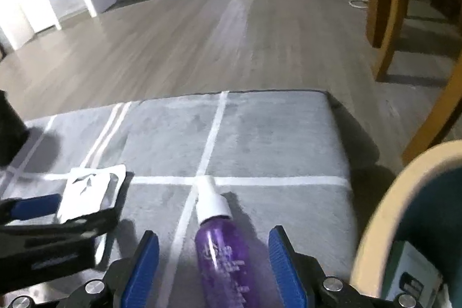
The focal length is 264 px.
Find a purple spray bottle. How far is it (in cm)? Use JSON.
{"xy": [232, 294], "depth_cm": 12.6}
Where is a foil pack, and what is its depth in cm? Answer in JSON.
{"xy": [91, 193], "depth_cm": 22.0}
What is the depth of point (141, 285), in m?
0.087
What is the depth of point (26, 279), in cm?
9.6
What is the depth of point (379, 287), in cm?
10.6
